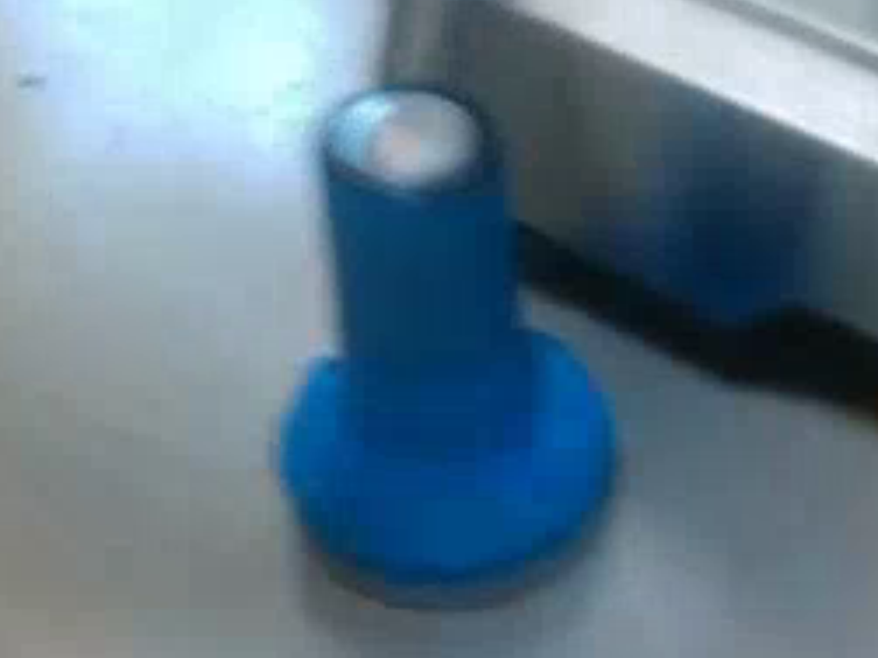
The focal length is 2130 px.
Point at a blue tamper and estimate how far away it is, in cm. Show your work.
Position in the image: (442, 407)
Endpoints: (447, 96), (447, 589)
Apparent size = 589 - 96 = 493 px
Physical size: about 7.1 cm
Distance from the camera = focal length * physical size / apparent size = 2130 * 7.1 / 493 = 30.7 cm
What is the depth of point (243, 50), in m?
0.412
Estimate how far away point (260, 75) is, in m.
0.406
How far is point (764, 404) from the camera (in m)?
0.334
